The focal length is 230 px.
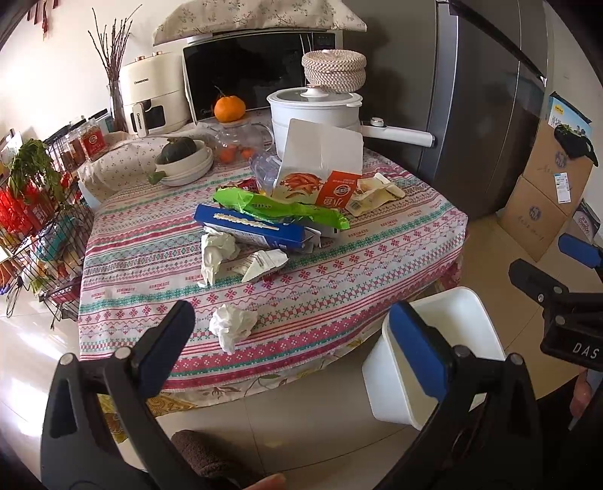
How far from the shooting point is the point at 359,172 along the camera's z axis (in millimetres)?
323

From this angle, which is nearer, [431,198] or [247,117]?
[431,198]

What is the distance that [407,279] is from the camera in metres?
0.329

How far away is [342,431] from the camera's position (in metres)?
0.392

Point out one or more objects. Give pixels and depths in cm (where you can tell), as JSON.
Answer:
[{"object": "orange carton", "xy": [335, 189], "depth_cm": 34.1}, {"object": "yellowish pouch", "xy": [377, 192], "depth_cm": 46.7}, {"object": "blue box", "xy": [249, 226], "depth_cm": 30.7}, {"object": "squash", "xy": [178, 150], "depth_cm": 52.4}, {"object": "silver wrapper", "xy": [264, 264], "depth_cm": 30.6}, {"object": "wire rack", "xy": [38, 226]}]

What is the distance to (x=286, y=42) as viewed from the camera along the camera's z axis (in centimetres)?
48.7

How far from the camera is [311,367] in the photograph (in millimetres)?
303

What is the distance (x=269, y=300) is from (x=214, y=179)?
0.380m

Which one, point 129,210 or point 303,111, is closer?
point 303,111

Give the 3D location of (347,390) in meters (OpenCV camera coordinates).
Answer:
(0.136, 0.374, 0.465)

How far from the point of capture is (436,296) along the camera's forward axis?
1.147 ft

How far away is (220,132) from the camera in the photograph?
0.570m

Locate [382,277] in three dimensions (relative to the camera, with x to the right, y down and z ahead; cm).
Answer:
(14.0, 6.1, 33.3)

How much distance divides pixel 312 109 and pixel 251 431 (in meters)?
0.739

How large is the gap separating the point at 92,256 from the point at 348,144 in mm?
566

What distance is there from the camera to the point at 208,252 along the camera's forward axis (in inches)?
12.17

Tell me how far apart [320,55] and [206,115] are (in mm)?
367
